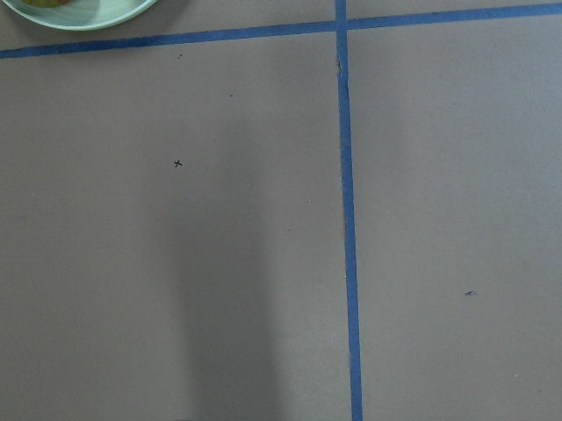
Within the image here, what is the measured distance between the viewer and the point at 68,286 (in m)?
0.415

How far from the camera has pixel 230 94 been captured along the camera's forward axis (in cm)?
40.0

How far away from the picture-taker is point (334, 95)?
1.284ft

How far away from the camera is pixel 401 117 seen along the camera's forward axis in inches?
15.20

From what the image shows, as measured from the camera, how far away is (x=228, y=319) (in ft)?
1.315

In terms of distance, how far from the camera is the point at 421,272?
15.17 inches

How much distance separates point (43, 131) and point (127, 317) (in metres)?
0.209

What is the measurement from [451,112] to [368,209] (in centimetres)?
11.9

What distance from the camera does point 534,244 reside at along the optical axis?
37.6 cm

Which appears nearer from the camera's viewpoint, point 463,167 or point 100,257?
point 463,167

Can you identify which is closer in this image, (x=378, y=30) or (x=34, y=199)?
(x=378, y=30)

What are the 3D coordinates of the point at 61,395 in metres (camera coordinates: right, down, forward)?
(-0.227, 0.191, 0.415)

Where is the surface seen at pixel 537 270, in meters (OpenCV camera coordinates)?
(0.237, 0.057, 0.376)

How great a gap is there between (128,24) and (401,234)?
34.1cm

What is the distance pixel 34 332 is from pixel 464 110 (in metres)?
0.482

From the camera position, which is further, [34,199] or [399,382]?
[34,199]

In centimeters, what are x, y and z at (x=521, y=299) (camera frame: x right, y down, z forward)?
(22.3, 8.4, 37.7)

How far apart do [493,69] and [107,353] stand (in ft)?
1.532

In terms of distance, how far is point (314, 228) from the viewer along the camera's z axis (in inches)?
15.50

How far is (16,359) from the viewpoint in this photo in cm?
41.9

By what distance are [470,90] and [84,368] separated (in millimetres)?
468
